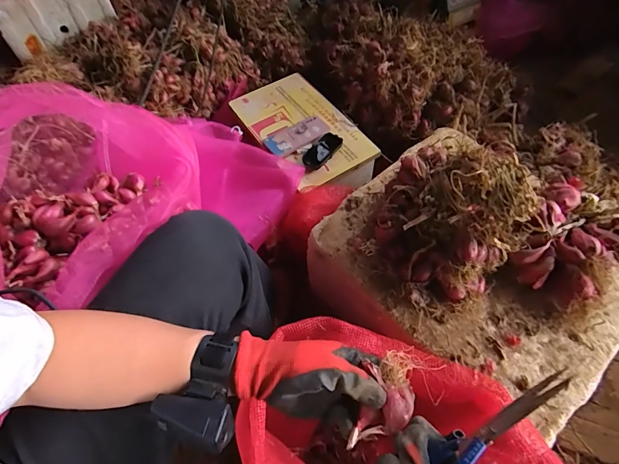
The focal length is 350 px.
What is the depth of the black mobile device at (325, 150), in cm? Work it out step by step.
Endpoints: (340, 137), (306, 171)
True span ≈ 11.5 cm
Span in the image = sqrt((340 - 306)^2 + (171 - 137)^2) = 48 px
Distance = focal length * true span / span in the image = 350 * 11.5 / 48 = 83.9 cm
